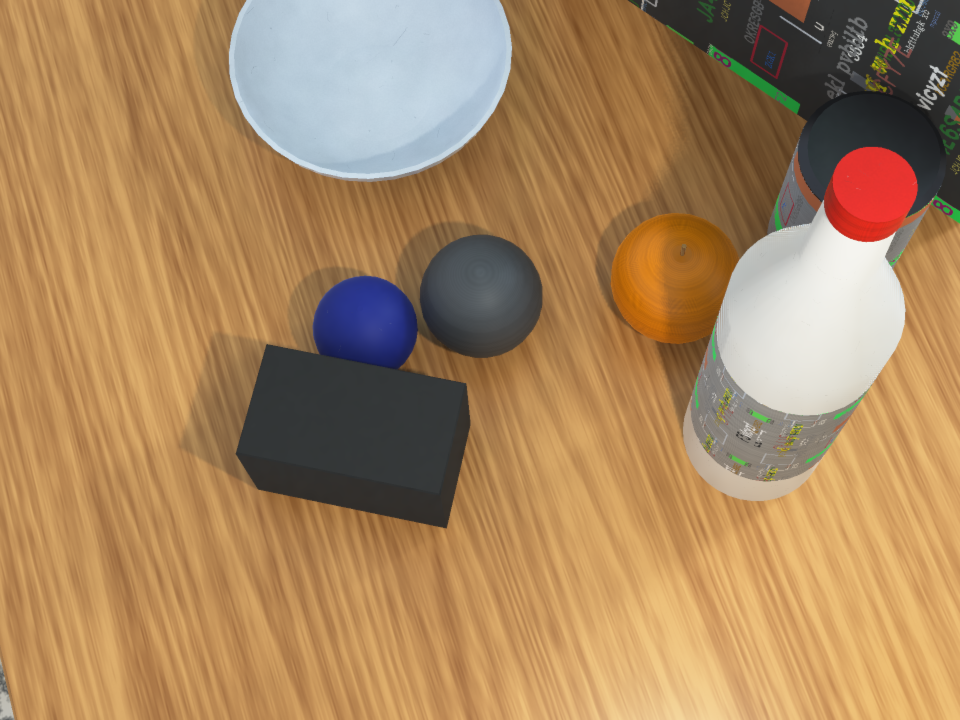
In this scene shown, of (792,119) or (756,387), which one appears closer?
(756,387)

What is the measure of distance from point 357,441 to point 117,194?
241 millimetres

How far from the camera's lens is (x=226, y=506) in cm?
81.4

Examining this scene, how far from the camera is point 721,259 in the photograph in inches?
31.14

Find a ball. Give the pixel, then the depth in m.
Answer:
(366, 322), 0.788 m

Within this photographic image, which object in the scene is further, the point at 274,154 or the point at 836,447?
the point at 274,154

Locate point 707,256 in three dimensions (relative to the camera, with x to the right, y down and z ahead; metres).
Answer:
(0.119, -0.054, 0.788)

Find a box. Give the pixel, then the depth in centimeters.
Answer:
(355, 435), 75.2 centimeters

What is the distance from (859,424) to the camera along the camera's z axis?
82.1cm

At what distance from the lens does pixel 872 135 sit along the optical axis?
75.7 centimetres

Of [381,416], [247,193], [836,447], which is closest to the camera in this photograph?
[381,416]

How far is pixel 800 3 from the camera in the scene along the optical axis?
79.8 centimetres

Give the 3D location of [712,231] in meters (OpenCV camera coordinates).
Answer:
(0.123, -0.068, 0.799)

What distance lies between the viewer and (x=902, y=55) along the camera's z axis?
2.536ft

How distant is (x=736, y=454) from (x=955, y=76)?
220 millimetres

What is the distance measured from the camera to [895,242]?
0.777 meters

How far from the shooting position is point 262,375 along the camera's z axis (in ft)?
2.508

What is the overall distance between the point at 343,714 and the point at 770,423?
269 mm

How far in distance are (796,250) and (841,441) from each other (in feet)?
0.800
